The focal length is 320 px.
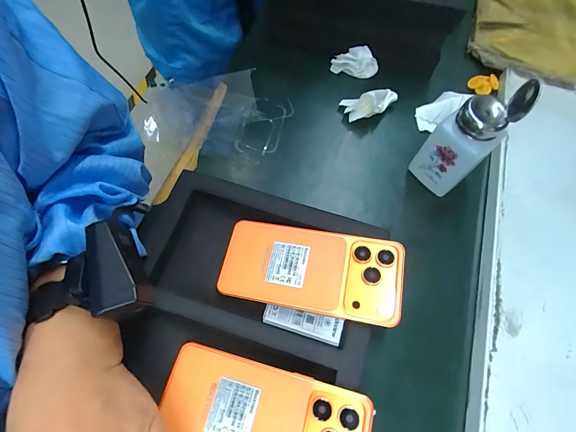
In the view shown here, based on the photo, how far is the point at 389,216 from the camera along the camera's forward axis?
0.361 meters

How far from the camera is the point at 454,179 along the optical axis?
0.340 m

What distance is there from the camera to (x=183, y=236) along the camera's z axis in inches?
12.48

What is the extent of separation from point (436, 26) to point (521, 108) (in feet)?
0.544

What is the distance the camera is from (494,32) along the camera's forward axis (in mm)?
466

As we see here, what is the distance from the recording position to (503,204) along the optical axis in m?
0.339

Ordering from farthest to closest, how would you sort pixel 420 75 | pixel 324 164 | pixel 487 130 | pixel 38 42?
pixel 420 75
pixel 324 164
pixel 487 130
pixel 38 42

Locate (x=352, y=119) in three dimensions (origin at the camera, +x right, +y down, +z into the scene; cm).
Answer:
(8.1, -12.0, 40.2)

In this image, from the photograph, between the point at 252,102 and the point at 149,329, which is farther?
the point at 252,102

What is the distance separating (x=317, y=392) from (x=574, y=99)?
0.476 m

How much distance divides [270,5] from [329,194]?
0.248 meters

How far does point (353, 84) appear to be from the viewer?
43.1cm

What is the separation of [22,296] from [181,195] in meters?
0.153

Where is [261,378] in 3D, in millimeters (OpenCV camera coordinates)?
(-21, 130, 259)

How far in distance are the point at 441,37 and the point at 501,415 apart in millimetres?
397

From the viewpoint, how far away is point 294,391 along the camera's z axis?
25.0cm

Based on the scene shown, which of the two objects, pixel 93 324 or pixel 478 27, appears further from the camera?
pixel 478 27

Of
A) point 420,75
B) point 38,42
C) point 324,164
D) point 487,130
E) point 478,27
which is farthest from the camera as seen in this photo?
point 478,27

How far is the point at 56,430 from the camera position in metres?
0.198

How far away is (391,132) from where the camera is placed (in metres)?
0.415

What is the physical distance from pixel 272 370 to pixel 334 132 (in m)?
0.274

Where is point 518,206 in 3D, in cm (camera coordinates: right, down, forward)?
(24.7, -1.0, 34.6)

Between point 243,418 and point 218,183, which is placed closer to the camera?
point 243,418
